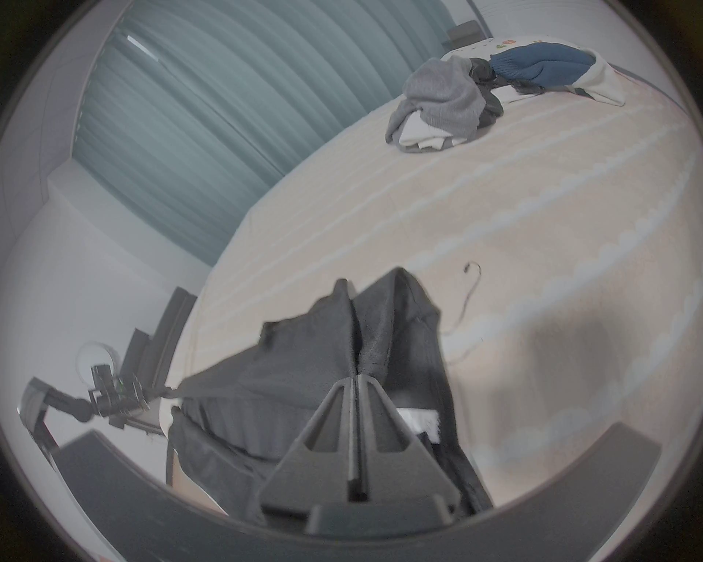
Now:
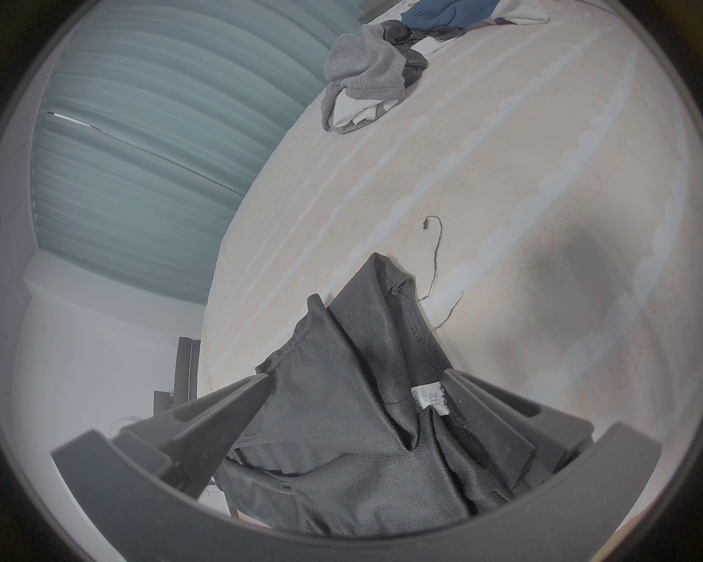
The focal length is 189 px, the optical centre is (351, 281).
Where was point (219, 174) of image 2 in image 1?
[267, 147]
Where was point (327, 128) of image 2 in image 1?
[389, 141]
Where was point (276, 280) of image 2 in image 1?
[300, 268]
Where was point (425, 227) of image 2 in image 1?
[465, 271]
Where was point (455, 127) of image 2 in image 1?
[515, 186]
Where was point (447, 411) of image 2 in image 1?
[439, 440]
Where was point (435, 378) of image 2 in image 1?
[433, 406]
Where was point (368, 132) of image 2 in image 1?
[431, 160]
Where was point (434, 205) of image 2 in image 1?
[479, 253]
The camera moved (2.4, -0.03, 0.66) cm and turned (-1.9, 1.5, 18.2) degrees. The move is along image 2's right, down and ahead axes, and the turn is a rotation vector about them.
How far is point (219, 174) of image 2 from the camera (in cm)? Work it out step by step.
Same point in image 1: (267, 147)
Lens distortion: too large to triangulate
Estimated depth ≈ 108.0 cm
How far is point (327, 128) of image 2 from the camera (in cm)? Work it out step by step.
Same point in image 1: (389, 141)
Lens distortion: too large to triangulate
Estimated depth ≈ 34.6 cm
